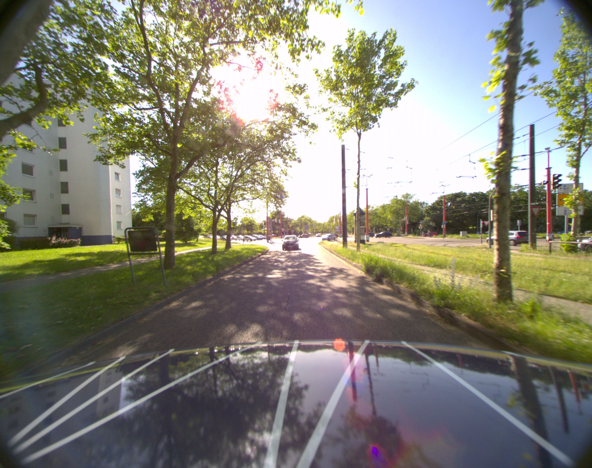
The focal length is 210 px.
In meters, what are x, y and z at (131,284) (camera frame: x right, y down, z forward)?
(-5.36, 1.57, 6.74)

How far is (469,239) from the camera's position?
42.3m

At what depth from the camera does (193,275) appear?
7956 millimetres

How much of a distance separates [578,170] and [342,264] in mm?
13937

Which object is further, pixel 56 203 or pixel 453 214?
pixel 453 214

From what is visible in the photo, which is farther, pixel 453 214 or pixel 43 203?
pixel 453 214

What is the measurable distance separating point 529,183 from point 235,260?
1976 cm

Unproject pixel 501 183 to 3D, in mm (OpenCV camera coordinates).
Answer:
(3271, -841, 3334)

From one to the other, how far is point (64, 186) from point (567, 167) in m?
46.5

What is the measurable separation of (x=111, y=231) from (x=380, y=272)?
35.4m

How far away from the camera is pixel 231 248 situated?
2556 cm

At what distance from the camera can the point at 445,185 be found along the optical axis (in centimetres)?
4952

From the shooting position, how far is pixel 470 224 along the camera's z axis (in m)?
65.9

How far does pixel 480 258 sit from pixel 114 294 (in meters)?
16.0

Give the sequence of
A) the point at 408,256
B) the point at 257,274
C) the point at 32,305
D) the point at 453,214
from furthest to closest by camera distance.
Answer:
the point at 453,214
the point at 408,256
the point at 257,274
the point at 32,305

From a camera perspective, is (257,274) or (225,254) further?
(225,254)

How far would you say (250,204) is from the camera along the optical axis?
2975cm

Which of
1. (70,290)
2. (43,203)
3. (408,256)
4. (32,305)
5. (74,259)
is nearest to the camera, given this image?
(32,305)

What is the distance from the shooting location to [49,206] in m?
24.6

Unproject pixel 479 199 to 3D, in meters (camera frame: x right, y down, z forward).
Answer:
(53.97, -10.90, 61.60)

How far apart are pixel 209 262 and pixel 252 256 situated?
3.18 meters

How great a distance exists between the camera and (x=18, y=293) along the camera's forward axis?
6176 millimetres

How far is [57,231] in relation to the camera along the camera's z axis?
25366 millimetres
